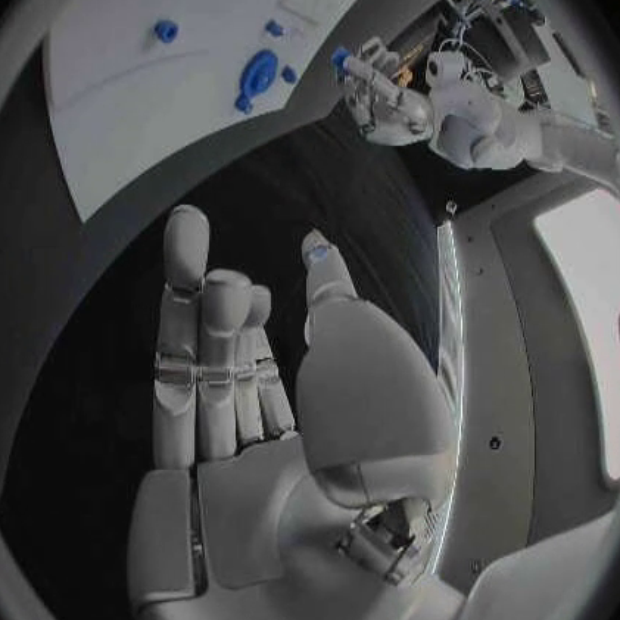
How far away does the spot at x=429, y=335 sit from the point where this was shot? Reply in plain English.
From where the picture was taken, the spot at x=429, y=335 is about 154.3 cm away.
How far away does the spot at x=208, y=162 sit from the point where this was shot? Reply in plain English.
From where the picture was taken, the spot at x=208, y=162 is about 27.9 cm away.
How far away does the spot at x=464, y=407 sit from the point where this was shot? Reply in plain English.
From where the picture was taken, the spot at x=464, y=407 is about 139.4 cm away.
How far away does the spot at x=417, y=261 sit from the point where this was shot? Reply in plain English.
From where the picture was taken, the spot at x=417, y=261 is about 165.5 cm away.
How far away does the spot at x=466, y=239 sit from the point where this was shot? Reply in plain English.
From where the picture was taken, the spot at x=466, y=239 is about 209.7 cm away.
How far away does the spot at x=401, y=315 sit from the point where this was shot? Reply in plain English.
From where the picture was taken, the spot at x=401, y=315 is about 126.2 cm away.
